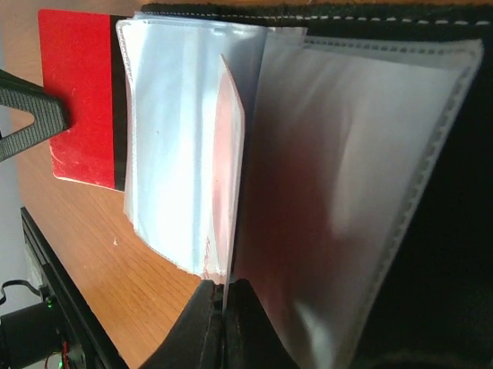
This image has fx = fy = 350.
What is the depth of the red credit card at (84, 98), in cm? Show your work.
Real size ≈ 8.2 cm
Endpoints: (80, 12), (88, 182)
Size in the image = √((88 − 80)² + (182 − 12)²) = 170 px
Depth = focal length × real size ÷ size in the image = 350 × 8.2 ÷ 170 = 16.9 cm
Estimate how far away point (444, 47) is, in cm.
6.1
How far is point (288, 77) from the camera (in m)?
0.09
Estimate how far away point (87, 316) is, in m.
0.36
